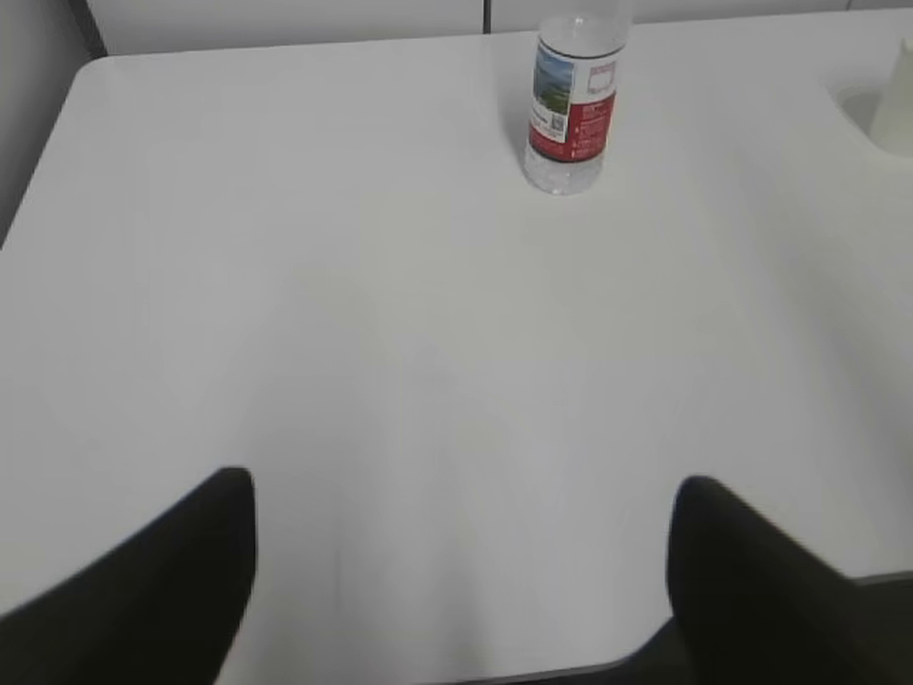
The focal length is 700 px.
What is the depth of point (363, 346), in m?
0.463
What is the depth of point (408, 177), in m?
0.575
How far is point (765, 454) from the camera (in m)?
0.406
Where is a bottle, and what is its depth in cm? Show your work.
Position in the image: (581, 43)
Opposite edges: (534, 86), (614, 101)
Span in the image = √((614 − 534)² + (101 − 86)²) = 81 px
Physical span ≈ 5.8 cm
Depth = focal length × physical span ÷ span in the image = 700 × 5.8 ÷ 81 = 50.1 cm
